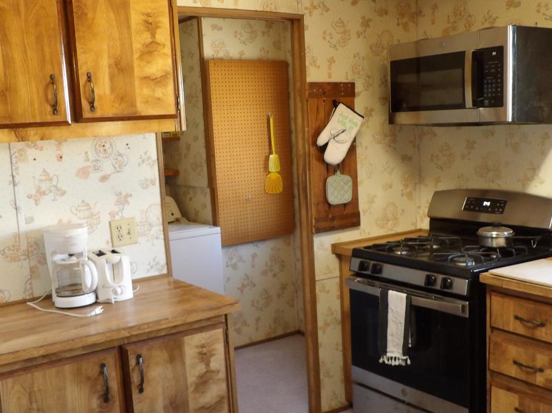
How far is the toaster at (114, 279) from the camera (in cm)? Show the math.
Endpoints: (107, 249), (117, 302)
True size ≈ 22.2 cm
Size in the image = √((117 − 107)² + (302 − 249)²) = 54 px
Focal length ≈ 660 px
Depth = focal length × true size / size in the image = 660 × 22.2 / 54 = 271.3 cm
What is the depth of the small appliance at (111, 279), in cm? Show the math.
Endpoints: (107, 250), (118, 302)
True size ≈ 22.1 cm
Size in the image = √((118 − 107)² + (302 − 250)²) = 53 px
Depth = focal length × true size / size in the image = 660 × 22.1 / 53 = 275.2 cm
